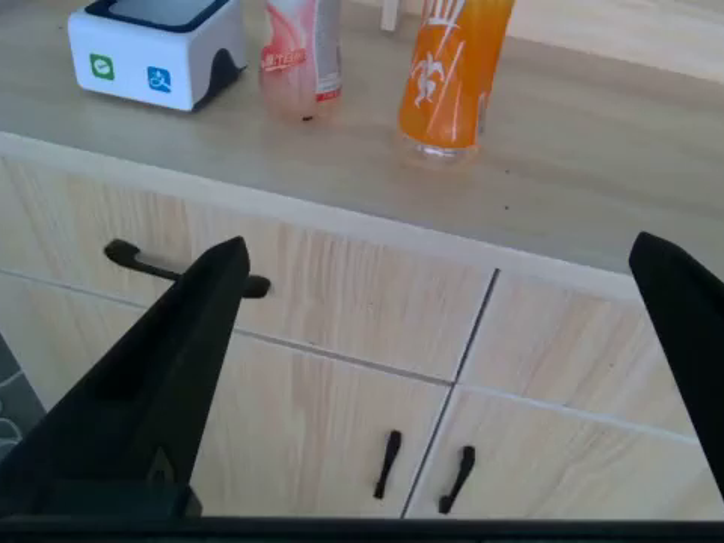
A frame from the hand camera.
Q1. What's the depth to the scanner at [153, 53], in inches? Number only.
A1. 14.1

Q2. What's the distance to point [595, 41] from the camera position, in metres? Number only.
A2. 0.614

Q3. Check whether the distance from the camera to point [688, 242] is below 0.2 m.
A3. no

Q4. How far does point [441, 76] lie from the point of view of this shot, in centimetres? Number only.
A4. 32.1

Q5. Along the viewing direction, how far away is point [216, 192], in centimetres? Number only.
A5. 32.7

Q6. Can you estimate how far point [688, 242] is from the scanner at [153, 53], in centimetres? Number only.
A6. 40.9

